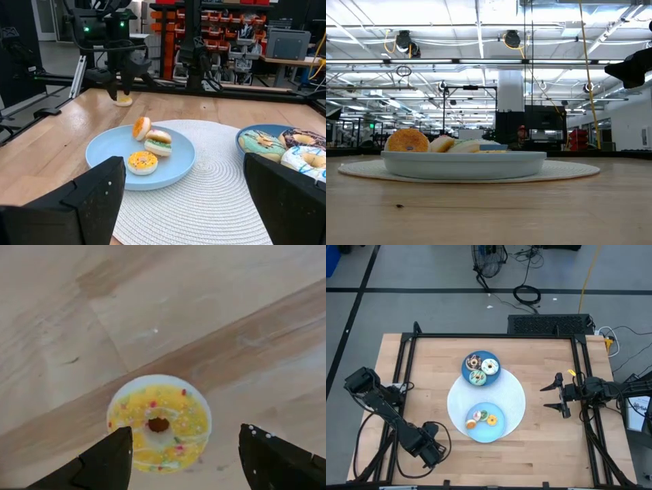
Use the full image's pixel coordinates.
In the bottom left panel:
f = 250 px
The arm's lateral step to align the jaws with the yellow donut @ (158,424) is 0.4 in to the left.
